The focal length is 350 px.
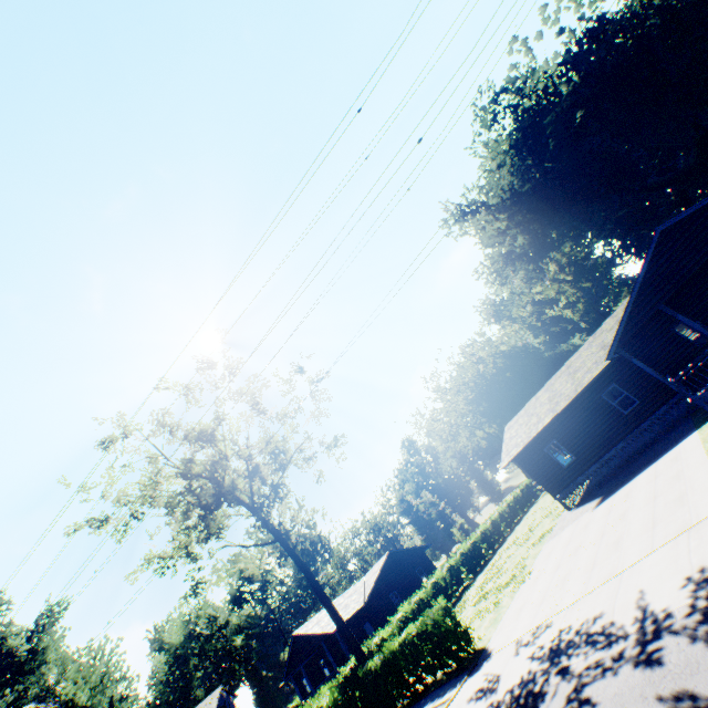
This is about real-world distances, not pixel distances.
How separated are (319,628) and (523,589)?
909 inches

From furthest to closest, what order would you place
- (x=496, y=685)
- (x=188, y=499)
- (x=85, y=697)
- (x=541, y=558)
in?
(x=85, y=697) > (x=188, y=499) > (x=541, y=558) > (x=496, y=685)

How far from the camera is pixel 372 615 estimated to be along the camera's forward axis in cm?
3406

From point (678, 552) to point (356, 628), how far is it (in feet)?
118

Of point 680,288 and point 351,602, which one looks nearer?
point 680,288

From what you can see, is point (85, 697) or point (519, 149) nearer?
point (85, 697)

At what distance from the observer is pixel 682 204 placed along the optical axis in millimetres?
43594

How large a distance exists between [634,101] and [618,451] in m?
29.9

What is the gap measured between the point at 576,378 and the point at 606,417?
9.22 feet

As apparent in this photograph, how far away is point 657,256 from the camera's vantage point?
1591cm

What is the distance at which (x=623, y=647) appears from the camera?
23.5 feet

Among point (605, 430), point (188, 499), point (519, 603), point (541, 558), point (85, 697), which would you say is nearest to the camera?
point (519, 603)

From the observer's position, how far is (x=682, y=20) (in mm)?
30562

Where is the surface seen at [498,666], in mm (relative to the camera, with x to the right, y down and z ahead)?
(4531, 9807, 11109)

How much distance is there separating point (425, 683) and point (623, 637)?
11.2 m

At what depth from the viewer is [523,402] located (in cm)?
5041

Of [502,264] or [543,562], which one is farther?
[502,264]

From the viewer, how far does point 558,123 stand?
34250mm

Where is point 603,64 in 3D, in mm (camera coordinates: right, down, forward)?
(24642, -28576, 34969)

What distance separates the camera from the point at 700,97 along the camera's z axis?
28906 mm

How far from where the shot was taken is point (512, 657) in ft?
35.6

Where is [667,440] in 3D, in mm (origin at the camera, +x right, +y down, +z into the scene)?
(16127, 4465, 18203)

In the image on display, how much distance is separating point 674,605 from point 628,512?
8138 millimetres
